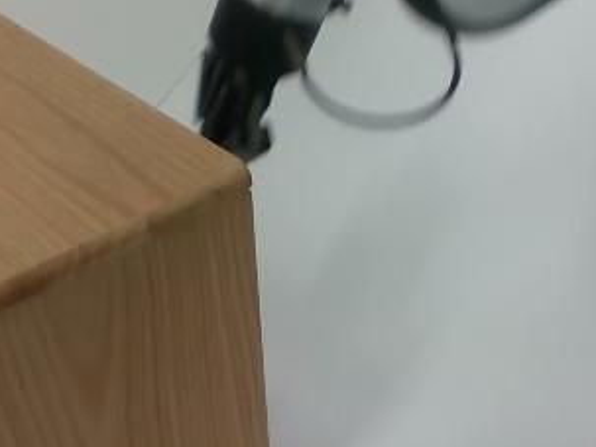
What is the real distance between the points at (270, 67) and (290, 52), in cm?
1.7
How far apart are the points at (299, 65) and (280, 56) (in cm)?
2.5
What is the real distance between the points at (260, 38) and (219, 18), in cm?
3.8
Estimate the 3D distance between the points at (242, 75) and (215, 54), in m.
0.077
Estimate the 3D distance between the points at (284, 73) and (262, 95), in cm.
2.2
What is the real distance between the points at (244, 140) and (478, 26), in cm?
19.4
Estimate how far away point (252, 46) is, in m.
0.827
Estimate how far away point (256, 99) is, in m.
0.852
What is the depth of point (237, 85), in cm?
86.4
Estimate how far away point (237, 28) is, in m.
0.827
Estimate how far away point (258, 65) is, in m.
0.836
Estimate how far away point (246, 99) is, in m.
0.848
